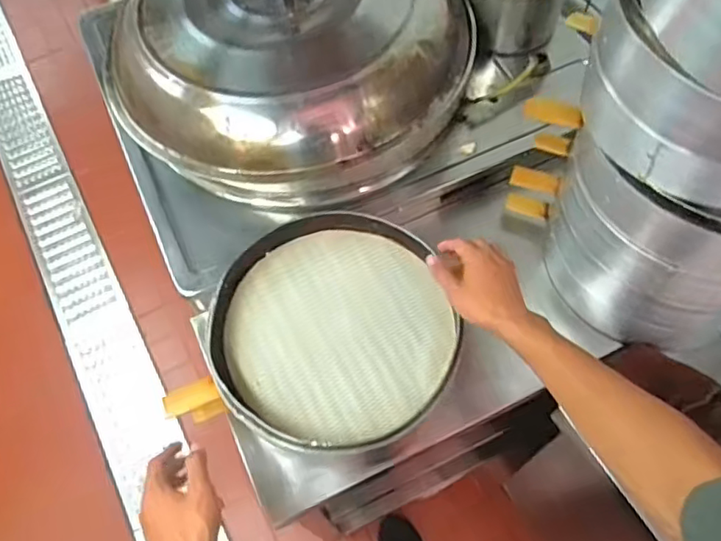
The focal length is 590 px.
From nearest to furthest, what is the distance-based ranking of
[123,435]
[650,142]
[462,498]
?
[650,142] < [462,498] < [123,435]

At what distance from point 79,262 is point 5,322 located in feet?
0.919

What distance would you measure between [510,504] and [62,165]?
1.701 meters

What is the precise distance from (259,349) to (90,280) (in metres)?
1.283

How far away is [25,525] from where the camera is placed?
1.526 m

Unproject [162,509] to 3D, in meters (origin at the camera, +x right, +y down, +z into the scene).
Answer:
(-0.178, 0.215, 0.528)

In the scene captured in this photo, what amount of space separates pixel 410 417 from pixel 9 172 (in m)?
1.807

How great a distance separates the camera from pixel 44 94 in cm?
209.3

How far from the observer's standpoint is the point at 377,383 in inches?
26.19

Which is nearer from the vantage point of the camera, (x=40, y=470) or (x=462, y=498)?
(x=462, y=498)

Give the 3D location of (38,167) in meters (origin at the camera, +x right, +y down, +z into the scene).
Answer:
(-1.052, -0.336, 1.925)

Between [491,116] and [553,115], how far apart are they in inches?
10.12

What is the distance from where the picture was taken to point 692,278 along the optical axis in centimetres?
63.8

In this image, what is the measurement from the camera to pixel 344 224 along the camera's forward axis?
75.2 cm

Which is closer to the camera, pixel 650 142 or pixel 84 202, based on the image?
pixel 650 142

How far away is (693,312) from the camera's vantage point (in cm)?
68.7

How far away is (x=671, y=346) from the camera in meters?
0.748

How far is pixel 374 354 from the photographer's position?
0.680 meters

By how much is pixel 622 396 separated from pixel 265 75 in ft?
1.991

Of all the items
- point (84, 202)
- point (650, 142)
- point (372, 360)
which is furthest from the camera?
point (84, 202)

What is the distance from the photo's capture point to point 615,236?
0.652 meters

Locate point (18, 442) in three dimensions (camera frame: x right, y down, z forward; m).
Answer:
(-0.932, 0.467, 1.602)

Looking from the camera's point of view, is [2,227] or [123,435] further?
[2,227]
